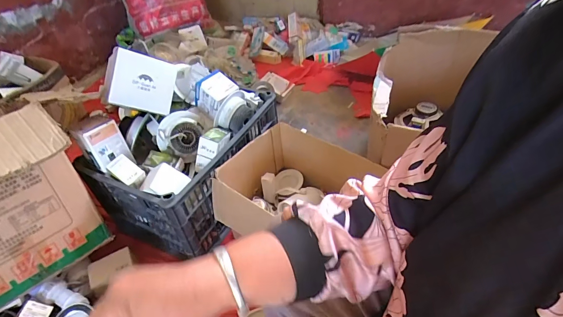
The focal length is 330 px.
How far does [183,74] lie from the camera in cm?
98.2

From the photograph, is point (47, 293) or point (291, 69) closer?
point (47, 293)

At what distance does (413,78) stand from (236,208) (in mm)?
715

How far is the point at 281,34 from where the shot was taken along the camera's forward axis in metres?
1.87

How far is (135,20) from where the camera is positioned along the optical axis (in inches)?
75.93

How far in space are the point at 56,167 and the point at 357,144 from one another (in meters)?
0.93

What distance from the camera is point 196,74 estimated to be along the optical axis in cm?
100.7

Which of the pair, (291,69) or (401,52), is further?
(291,69)

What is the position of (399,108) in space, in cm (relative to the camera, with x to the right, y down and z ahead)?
(40.5, -17.2, 112.8)

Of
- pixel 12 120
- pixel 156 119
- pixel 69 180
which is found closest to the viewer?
pixel 12 120

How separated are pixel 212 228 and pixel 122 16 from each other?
1.70m

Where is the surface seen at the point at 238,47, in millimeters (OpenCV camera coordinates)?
(-237, -610, 1808)

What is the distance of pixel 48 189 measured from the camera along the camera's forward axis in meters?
0.73

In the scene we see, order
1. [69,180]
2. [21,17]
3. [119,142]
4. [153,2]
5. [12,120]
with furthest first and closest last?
[153,2] → [21,17] → [119,142] → [69,180] → [12,120]

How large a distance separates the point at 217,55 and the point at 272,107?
2.343 ft

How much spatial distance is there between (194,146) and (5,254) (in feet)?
1.48

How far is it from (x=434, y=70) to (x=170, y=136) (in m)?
0.85

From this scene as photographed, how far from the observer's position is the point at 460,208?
0.22 meters

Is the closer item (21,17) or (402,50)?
(402,50)

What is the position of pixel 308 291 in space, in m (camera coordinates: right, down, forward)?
(0.027, 0.133, 0.331)

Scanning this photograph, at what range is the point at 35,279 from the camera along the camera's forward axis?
0.73 meters

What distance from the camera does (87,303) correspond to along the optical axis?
2.515ft

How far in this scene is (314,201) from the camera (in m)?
0.90
